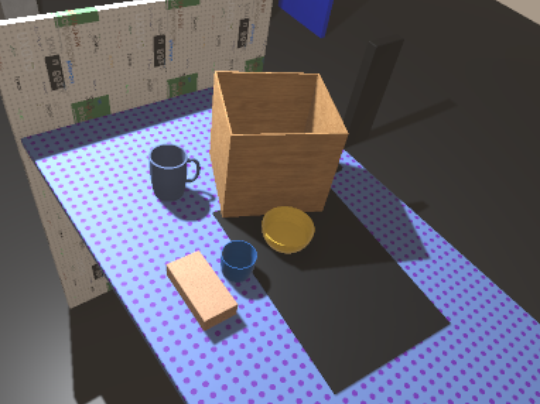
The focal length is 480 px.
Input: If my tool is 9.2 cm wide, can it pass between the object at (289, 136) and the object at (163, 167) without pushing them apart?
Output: nope
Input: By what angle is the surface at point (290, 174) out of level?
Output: approximately 90°
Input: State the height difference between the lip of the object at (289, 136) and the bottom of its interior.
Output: approximately 26.1 cm
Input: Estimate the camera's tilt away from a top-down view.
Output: approximately 44°
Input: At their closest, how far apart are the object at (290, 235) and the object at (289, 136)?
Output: approximately 1.5 cm
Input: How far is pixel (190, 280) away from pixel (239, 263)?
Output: approximately 13.9 cm
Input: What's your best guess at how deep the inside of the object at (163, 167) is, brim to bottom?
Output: approximately 11.3 cm
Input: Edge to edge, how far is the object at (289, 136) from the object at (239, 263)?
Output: approximately 12.3 cm
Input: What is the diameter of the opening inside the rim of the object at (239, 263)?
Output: approximately 7.7 cm
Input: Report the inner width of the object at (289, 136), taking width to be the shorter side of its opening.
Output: approximately 23.8 cm
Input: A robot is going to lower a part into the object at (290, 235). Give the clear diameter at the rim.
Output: approximately 12.7 cm
